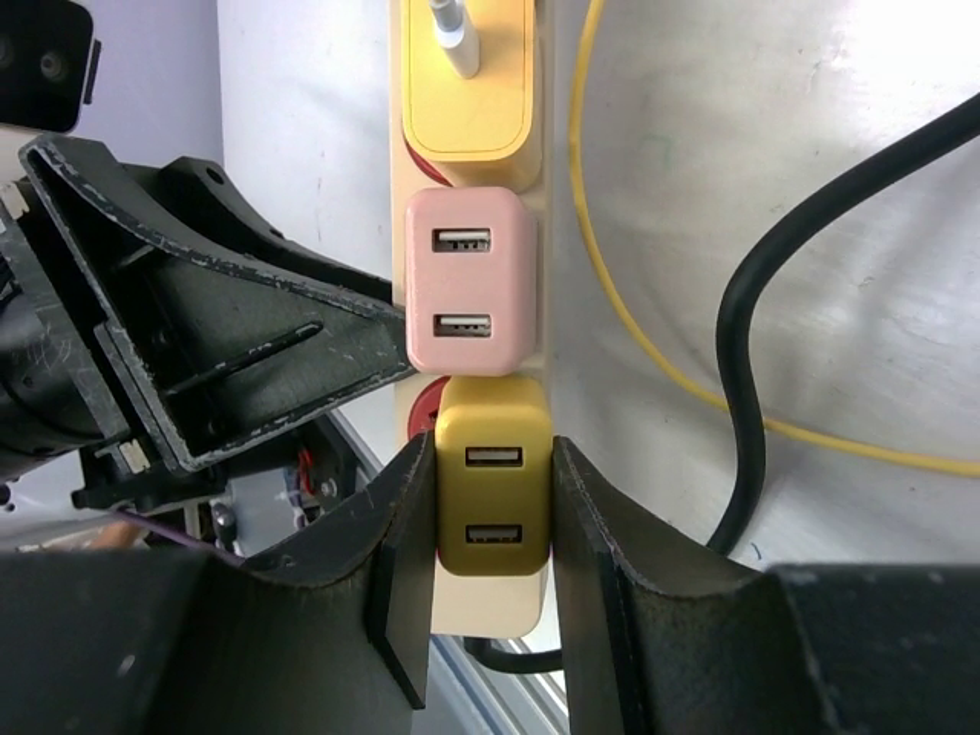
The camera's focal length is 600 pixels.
Input: On screen, is the pink charger plug located at 470,238 positioned down or up compared with the yellow square charger plug located at 495,420?
Output: Up.
Input: Does the pink charger plug located at 470,238 span more than 4 centimeters in width? Reply YES or NO.
Output: NO.
